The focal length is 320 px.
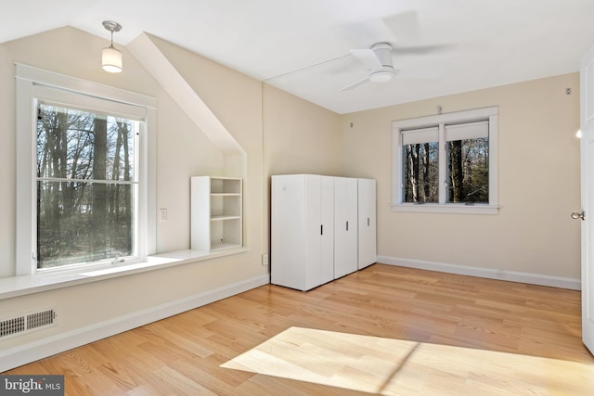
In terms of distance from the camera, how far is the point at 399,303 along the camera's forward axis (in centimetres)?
329

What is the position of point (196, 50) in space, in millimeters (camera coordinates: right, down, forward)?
(-977, -1432, 3088)

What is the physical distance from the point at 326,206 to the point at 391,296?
1.29 meters

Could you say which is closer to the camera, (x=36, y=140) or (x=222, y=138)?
(x=36, y=140)

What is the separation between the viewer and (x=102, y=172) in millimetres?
2842

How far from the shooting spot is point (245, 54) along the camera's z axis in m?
3.20

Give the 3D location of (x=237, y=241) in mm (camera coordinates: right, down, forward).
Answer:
(-714, 520, 3795)

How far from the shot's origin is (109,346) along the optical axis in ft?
7.79

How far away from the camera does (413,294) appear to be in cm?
358

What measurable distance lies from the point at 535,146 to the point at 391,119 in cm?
191

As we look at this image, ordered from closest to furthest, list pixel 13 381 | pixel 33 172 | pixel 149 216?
1. pixel 13 381
2. pixel 33 172
3. pixel 149 216

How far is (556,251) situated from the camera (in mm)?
3805

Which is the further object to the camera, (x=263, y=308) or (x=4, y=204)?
(x=263, y=308)

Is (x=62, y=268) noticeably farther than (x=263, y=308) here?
No

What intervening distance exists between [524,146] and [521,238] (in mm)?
1153

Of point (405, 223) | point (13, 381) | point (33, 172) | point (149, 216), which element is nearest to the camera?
point (13, 381)

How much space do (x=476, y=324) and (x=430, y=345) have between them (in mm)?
675

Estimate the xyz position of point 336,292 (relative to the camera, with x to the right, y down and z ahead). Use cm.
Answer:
(45, 109, 367)

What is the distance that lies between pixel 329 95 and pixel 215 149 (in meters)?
1.87

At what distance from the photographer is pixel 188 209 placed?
11.2 ft

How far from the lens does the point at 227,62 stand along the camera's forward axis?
3396 millimetres

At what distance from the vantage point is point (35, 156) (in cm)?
241

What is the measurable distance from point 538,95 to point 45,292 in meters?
5.32
